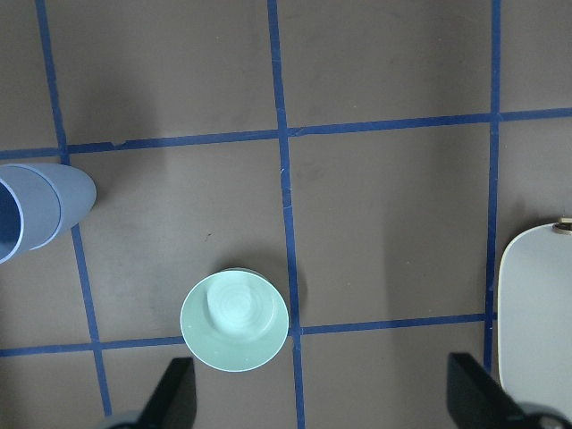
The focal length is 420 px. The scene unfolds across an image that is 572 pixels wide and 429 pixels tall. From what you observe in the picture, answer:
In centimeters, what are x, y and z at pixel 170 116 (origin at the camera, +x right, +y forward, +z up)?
(-12.9, 45.5, 10.7)

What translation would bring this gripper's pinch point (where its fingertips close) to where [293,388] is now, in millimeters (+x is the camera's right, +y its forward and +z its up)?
(-5, 362, -161)

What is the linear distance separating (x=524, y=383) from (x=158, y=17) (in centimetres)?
60.7

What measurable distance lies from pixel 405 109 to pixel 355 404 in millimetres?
367

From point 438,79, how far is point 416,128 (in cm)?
5.5

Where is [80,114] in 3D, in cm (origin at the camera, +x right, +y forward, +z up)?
(-22.6, 45.4, 10.9)

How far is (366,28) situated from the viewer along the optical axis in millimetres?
440

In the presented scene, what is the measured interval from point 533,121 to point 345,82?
21.5 centimetres

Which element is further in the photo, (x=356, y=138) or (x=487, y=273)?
(x=487, y=273)

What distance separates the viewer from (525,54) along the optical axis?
1.467ft

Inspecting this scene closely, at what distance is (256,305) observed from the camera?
0.497 m

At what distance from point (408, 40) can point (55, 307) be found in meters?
0.507

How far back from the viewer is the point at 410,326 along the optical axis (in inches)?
20.01

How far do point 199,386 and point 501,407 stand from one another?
472 millimetres

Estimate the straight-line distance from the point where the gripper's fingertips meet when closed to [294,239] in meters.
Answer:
0.326

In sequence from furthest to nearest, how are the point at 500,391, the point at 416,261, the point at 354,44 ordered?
the point at 416,261
the point at 354,44
the point at 500,391

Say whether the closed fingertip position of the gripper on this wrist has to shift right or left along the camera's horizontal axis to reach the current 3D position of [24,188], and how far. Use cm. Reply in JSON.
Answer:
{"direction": "left", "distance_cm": 22.3}

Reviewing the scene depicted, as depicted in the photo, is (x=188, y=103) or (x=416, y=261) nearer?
(x=188, y=103)

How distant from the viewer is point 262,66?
1.463 ft

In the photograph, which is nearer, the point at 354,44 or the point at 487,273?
the point at 354,44

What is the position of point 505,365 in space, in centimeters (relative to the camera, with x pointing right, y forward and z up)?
(26.9, 51.2, -18.7)

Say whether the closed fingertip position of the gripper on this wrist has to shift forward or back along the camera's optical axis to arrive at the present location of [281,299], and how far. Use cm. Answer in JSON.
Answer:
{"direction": "forward", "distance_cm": 29.1}

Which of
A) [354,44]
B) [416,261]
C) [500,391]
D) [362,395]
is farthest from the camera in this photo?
[362,395]

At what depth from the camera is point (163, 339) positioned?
1.663ft

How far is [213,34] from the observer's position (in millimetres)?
439

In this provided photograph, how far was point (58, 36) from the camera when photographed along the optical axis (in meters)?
0.438

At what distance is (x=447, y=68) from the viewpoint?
44.9 cm
